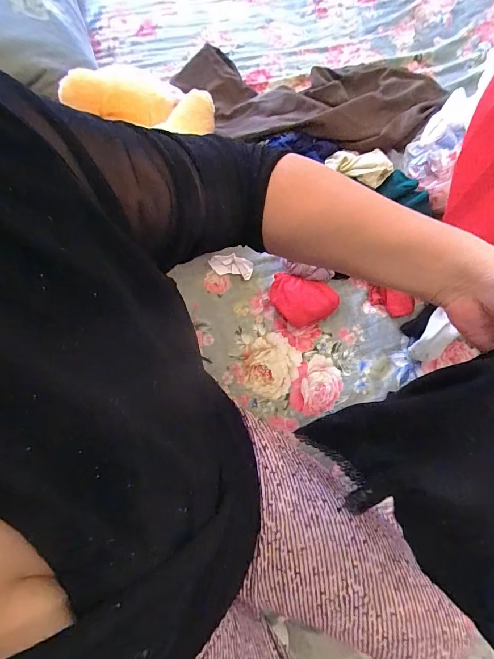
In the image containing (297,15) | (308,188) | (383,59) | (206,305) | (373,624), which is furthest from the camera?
(297,15)

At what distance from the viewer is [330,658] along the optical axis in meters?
0.77

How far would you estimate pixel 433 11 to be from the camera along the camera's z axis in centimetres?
89.2

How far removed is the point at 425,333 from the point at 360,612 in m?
0.37

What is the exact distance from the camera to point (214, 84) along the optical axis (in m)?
0.82

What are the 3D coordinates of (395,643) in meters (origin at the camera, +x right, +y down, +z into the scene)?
(0.170, 0.358, 0.393)

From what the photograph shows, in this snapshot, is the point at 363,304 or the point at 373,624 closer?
the point at 373,624

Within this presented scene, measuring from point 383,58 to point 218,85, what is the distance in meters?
0.39

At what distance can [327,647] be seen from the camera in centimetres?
77.2

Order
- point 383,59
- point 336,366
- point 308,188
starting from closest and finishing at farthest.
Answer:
point 308,188 → point 336,366 → point 383,59

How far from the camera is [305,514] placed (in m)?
0.42

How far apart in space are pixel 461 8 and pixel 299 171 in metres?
1.04

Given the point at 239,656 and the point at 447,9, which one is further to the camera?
the point at 447,9

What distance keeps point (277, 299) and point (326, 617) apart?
0.42m

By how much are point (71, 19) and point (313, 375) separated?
0.97 m

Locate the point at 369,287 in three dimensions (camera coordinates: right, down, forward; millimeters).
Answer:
(208, -70, 593)

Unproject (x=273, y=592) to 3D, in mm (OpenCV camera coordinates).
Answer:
(33, 312, 416)

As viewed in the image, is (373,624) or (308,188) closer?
(308,188)

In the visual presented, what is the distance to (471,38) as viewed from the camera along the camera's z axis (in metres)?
0.83

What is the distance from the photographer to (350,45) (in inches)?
33.14

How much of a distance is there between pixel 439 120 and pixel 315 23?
53.5 centimetres

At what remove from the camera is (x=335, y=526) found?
41.4cm

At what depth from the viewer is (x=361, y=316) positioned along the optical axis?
579 millimetres
